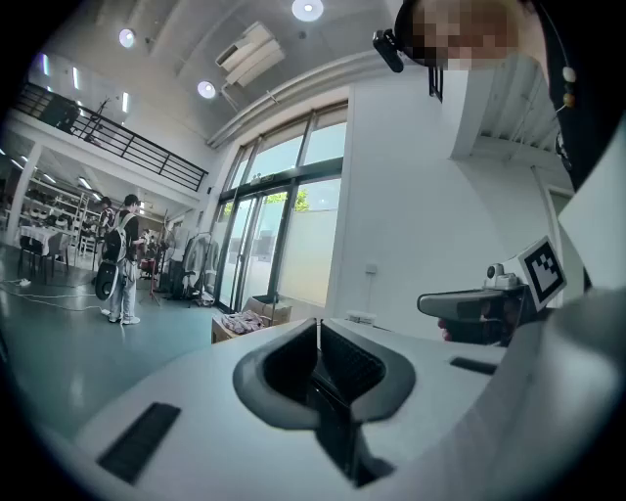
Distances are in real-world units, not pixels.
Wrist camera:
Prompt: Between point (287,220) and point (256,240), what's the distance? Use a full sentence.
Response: The distance of point (287,220) from point (256,240) is about 0.69 m.

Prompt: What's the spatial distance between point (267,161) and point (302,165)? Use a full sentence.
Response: The segment joining point (267,161) and point (302,165) has a length of 1.29 m.

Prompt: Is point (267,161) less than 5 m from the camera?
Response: yep

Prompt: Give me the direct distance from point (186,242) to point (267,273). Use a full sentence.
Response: A straight line from point (186,242) to point (267,273) would be 3.15 m long.

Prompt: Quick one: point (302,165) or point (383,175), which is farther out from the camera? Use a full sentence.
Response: Of point (383,175) and point (302,165), the more remote from the camera is point (302,165).

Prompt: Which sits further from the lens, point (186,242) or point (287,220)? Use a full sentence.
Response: Of point (287,220) and point (186,242), the one farther from the camera is point (186,242).

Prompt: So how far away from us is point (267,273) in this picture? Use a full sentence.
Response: Point (267,273) lies at roughly 2.18 m from the camera.

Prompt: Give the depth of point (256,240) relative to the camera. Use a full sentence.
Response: The distance from the camera to point (256,240) is 2.45 m.

